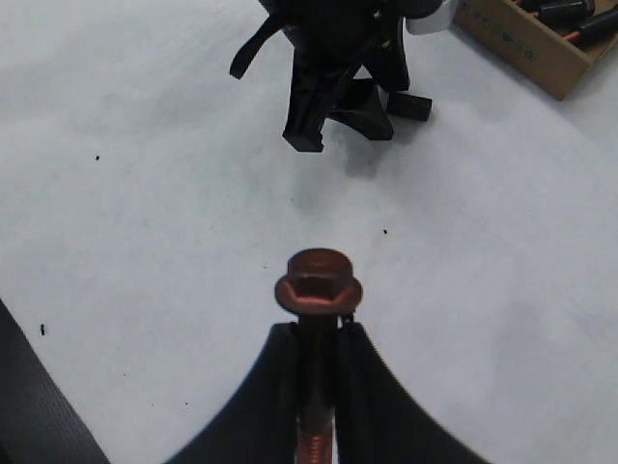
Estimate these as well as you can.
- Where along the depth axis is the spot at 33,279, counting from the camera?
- I'd estimate 14.2 in.
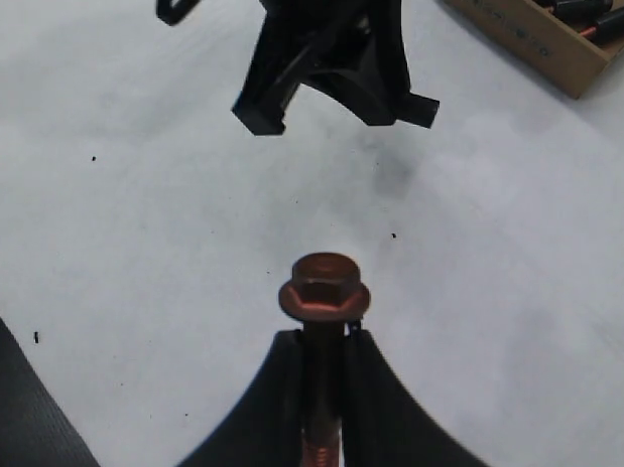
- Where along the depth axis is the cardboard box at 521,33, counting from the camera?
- I'd estimate 14.4 in.
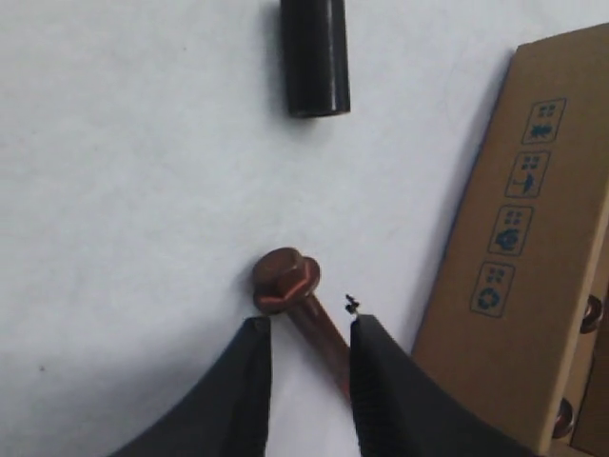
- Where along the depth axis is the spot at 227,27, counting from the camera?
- I'd estimate 5.2 in.
